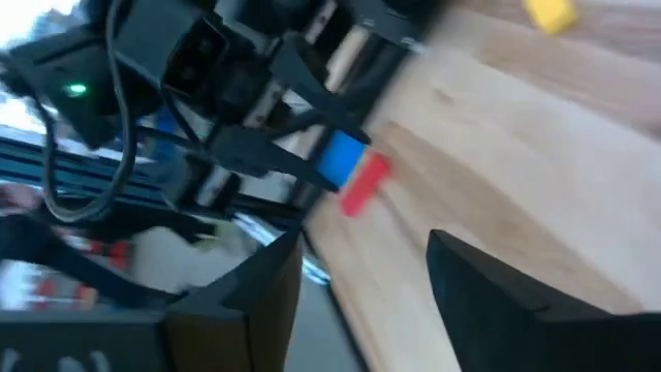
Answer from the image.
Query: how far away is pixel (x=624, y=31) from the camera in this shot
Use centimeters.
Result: 24.9
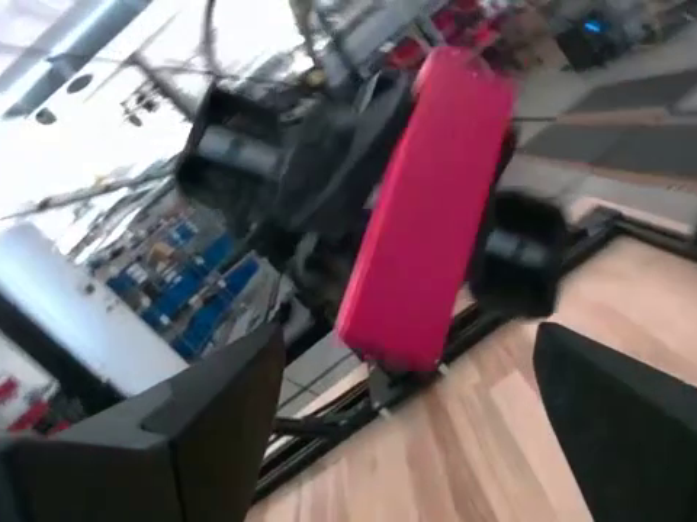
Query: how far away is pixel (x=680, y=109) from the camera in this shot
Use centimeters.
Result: 277.9
